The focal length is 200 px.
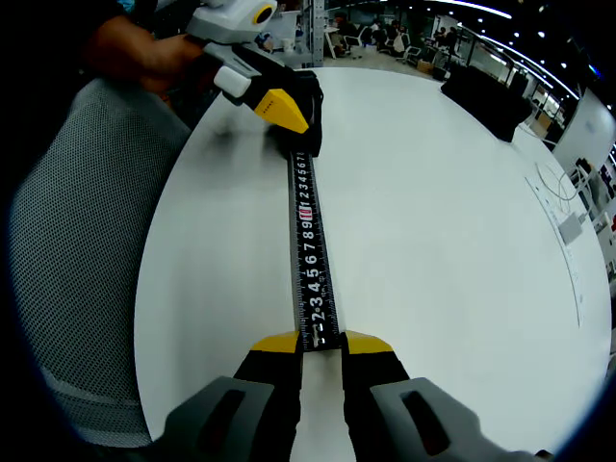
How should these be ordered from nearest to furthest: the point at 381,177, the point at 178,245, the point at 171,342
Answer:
the point at 171,342 → the point at 178,245 → the point at 381,177

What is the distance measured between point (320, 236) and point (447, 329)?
124 millimetres

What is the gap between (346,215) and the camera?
0.171 meters

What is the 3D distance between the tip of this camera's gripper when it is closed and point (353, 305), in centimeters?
2.8

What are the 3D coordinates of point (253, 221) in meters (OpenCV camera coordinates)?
(-0.052, -0.013, 0.170)

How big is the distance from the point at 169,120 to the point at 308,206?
281 mm

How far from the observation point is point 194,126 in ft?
0.907

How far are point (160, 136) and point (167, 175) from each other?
66mm

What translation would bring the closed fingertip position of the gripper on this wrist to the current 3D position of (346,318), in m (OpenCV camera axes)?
(0.017, -0.006, 0.005)

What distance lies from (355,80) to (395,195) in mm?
350

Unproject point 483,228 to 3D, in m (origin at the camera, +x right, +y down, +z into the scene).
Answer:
(0.179, -0.008, 0.164)

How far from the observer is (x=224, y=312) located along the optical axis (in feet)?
0.434

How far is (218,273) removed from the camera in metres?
0.147

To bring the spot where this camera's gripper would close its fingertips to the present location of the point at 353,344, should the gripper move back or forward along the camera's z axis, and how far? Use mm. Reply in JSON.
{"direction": "back", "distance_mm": 36}

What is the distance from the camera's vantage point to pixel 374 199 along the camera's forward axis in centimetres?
17.9

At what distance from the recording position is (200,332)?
0.124 metres

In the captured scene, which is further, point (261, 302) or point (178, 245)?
point (178, 245)

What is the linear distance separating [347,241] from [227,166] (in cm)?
15.8

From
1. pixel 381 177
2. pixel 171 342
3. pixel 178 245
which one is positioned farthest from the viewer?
pixel 381 177

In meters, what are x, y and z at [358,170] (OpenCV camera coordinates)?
(0.044, -0.067, 0.198)

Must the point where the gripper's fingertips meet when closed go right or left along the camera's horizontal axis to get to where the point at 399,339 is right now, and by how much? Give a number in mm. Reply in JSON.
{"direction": "right", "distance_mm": 55}

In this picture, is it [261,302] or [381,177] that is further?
[381,177]

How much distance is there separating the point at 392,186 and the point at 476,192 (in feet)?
0.396

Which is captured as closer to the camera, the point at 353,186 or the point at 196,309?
the point at 196,309

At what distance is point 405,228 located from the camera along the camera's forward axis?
0.164 m

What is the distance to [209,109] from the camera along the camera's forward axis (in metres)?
0.305

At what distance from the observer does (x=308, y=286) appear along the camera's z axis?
130mm
